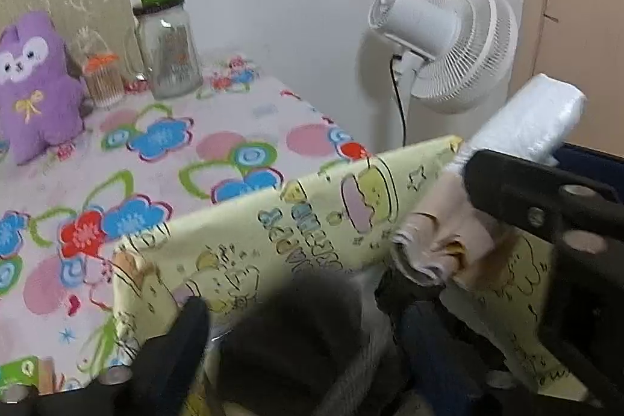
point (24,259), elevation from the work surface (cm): 0
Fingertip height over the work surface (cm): 10
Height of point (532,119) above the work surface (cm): 16
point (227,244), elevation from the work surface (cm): 8
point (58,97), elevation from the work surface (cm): 6
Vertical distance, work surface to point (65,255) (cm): 0
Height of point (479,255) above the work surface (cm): 13
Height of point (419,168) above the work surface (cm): 9
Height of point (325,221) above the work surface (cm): 7
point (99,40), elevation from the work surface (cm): 9
